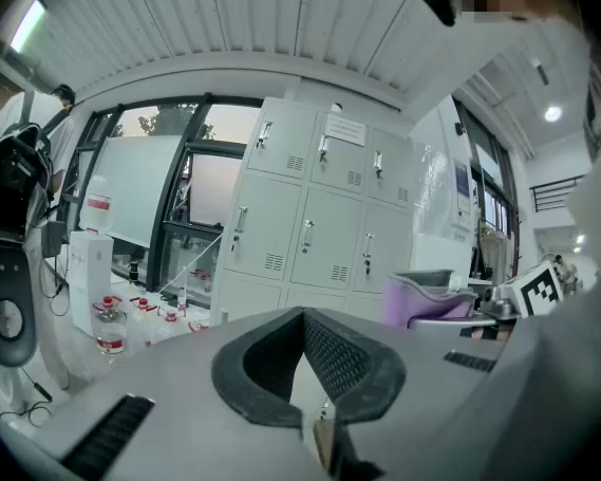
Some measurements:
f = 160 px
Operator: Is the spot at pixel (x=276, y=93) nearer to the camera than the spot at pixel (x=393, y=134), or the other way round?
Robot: spot at pixel (x=393, y=134)
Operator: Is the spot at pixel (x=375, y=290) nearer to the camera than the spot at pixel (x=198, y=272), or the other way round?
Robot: spot at pixel (x=375, y=290)
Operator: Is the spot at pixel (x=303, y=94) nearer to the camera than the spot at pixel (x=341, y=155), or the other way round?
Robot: spot at pixel (x=341, y=155)
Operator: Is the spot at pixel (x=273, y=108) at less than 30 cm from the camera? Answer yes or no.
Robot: no
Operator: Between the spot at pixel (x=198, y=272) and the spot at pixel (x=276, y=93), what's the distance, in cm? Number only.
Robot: 217.8
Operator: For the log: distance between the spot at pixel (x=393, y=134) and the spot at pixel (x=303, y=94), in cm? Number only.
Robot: 97.6
